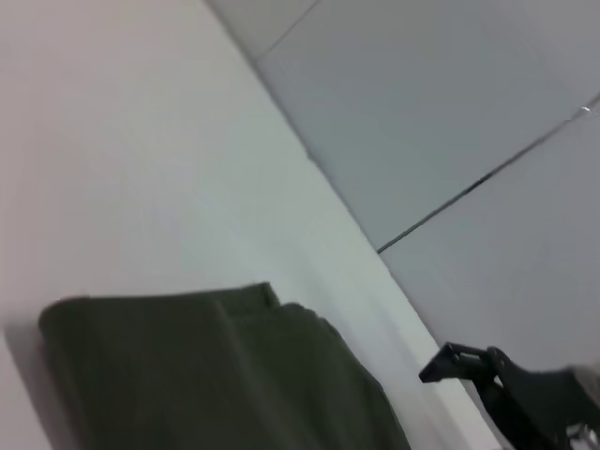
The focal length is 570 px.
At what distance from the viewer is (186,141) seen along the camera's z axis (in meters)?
0.53

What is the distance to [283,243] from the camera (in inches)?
22.13

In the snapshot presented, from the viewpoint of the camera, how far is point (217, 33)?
85.9 cm

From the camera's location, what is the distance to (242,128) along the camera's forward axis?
0.68 meters

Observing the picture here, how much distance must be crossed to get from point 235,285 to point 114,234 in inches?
4.42

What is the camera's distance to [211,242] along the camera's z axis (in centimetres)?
44.4

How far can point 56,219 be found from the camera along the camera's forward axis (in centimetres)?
31.8

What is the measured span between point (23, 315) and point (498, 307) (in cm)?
65.0

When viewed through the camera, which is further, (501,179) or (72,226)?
(501,179)

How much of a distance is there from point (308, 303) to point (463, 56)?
0.46 meters

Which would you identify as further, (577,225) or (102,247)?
(577,225)

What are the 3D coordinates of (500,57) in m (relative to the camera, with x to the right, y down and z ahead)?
(0.275, -0.228, 0.769)

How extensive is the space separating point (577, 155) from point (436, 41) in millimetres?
242

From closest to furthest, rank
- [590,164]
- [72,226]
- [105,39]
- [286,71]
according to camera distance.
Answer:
[72,226] < [105,39] < [590,164] < [286,71]

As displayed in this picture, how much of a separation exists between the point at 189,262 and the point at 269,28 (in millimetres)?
610

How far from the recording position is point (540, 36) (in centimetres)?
75.0

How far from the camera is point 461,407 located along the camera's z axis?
28.33 inches

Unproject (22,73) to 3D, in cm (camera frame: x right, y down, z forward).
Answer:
(-17.9, -10.3, 38.2)

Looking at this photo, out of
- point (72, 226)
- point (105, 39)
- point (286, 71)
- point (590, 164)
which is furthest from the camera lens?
point (286, 71)

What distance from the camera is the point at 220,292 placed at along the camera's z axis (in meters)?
0.41

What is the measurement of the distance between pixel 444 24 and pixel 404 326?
1.377 ft

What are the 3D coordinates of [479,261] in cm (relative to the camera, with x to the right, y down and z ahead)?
(25.2, 4.4, 77.9)
